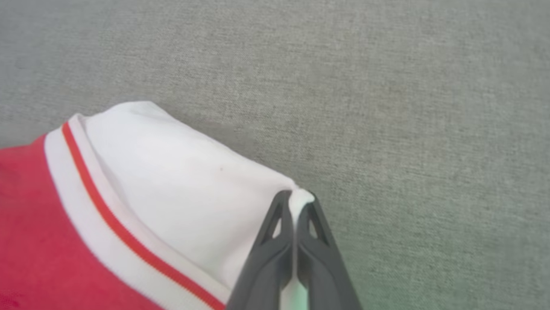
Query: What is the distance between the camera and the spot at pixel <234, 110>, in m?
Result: 0.159 metres.
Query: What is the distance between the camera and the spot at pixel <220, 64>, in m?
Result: 0.173 metres.
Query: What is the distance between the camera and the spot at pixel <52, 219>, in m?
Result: 0.134 metres.
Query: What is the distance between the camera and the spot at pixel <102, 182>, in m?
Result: 0.136 metres.
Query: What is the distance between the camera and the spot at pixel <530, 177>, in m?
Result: 0.128 metres.
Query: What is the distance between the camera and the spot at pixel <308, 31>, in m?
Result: 0.175 metres.
